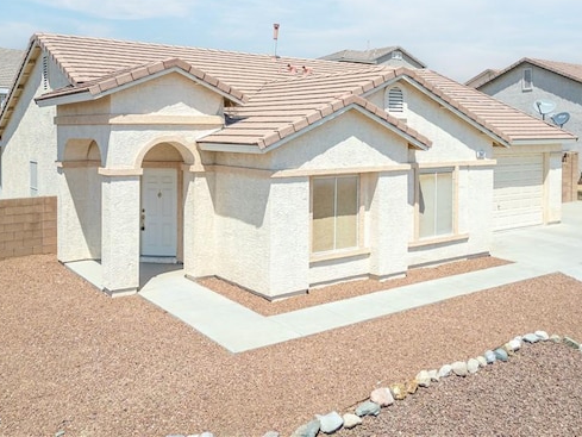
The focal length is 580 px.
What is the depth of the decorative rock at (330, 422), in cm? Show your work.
Opposite edges: (319, 426), (343, 420)
Physical span ≈ 27.3 cm
Apparent span = √((343 − 319)² + (426 − 420)²) = 25 px
Depth = focal length × physical span ÷ apparent span = 580 × 27.3 ÷ 25 = 633.4 cm
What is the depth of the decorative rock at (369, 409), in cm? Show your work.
Opposite edges: (354, 411), (380, 408)
Physical span ≈ 30.4 cm
Apparent span = √((380 − 354)² + (411 − 408)²) = 26 px
Depth = focal length × physical span ÷ apparent span = 580 × 30.4 ÷ 26 = 678.2 cm
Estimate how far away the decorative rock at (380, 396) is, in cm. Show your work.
Opposite edges: (369, 397), (394, 397)
Physical span ≈ 29.6 cm
Apparent span = 394 − 369 = 25 px
Depth = focal length × physical span ÷ apparent span = 580 × 29.6 ÷ 25 = 686.7 cm
